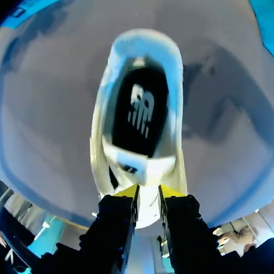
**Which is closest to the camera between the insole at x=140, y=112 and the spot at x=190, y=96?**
the insole at x=140, y=112

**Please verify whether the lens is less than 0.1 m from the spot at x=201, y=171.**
no

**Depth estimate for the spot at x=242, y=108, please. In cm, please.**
16.5 cm

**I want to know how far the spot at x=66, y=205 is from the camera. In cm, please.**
25.3 cm

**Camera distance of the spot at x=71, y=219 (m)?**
0.279 m

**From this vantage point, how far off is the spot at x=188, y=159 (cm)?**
20.1 cm

